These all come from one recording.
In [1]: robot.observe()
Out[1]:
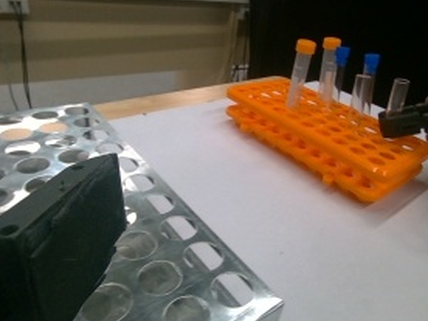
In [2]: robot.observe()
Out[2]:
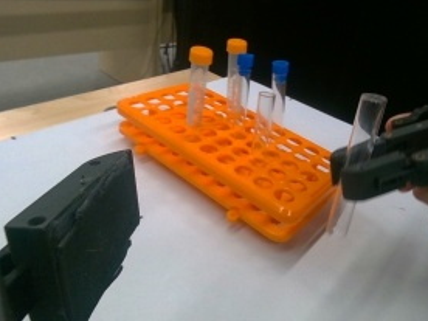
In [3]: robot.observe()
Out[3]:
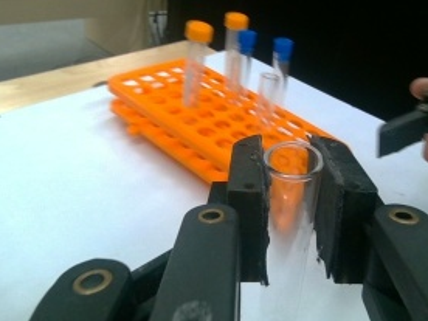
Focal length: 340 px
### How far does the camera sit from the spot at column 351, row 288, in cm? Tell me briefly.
That's 25.7 cm.

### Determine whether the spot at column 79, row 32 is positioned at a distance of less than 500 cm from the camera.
yes

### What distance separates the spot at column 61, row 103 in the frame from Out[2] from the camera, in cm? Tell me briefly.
Somewhere near 51.7 cm.

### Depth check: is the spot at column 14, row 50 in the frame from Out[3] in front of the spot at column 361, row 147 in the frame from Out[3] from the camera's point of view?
no

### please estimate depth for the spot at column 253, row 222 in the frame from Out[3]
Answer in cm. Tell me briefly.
Maybe 8.1 cm.

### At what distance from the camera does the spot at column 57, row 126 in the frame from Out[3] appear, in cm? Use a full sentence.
The spot at column 57, row 126 in the frame from Out[3] sits about 37.1 cm away.

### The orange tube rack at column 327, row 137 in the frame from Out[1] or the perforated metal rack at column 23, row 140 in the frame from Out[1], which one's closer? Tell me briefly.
Closer: the perforated metal rack

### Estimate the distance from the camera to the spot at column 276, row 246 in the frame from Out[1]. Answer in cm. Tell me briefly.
Roughly 27.7 cm.

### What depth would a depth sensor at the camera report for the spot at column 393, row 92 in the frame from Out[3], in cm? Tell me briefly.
Approximately 99.6 cm.

